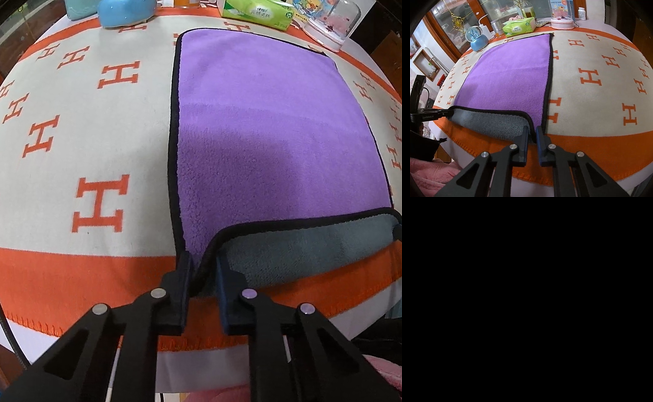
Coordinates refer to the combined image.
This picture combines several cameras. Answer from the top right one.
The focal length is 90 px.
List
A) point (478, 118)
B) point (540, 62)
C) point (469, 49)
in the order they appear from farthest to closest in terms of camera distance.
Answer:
point (469, 49) > point (540, 62) > point (478, 118)

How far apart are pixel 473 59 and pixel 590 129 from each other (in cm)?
49.3

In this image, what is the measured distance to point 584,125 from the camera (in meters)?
0.12

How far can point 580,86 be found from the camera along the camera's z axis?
6.08 inches

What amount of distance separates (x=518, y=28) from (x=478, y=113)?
1.212 feet

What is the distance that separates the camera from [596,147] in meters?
0.10

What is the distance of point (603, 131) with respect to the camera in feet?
0.36

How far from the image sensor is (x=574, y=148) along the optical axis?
0.11m

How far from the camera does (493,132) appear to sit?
15.1 cm

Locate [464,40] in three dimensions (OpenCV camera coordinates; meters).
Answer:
(-0.964, -0.908, 0.821)

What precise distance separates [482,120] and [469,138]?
0.06m

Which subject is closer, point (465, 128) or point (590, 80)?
point (590, 80)

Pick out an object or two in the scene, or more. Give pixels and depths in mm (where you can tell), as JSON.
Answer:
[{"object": "pink-based glass dome", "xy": [562, 16]}, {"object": "grey strip", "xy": [489, 121], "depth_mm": 162}, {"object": "towel", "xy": [508, 73], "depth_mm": 209}, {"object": "blue snow globe", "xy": [476, 39], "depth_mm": 324}, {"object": "green tissue pack", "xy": [519, 26], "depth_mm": 289}]

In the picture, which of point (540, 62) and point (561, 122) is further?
point (540, 62)

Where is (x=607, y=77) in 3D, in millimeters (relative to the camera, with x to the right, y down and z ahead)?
(166, -59, 146)

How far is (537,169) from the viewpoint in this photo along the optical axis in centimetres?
11.1

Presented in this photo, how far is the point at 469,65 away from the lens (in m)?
0.33

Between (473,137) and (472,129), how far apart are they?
0.02m
